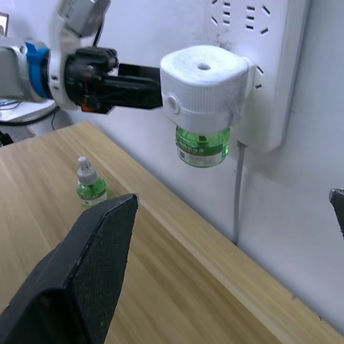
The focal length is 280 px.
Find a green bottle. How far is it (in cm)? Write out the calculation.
Position in the image: (202, 146)
Edges: (177, 146), (228, 148)
Apparent span = √((228 − 177)² + (148 − 146)²) = 51 px
Physical span ≈ 4.1 cm
Distance = focal length × physical span ÷ apparent span = 280 × 4.1 ÷ 51 = 22.5 cm
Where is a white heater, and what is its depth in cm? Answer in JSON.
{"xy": [202, 84], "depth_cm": 17.4}
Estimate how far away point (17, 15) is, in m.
0.789
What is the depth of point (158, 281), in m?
0.335
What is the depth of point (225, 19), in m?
0.208
